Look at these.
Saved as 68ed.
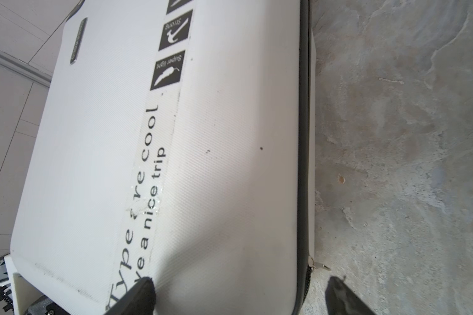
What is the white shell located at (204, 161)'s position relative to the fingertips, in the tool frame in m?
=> left: 0.013 m / up: 0.043 m / forward: 0.035 m
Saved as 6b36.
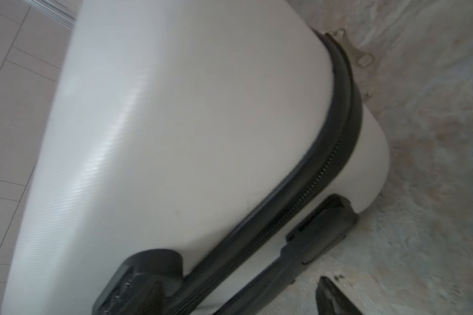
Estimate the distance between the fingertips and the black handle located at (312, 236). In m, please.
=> about 0.063 m
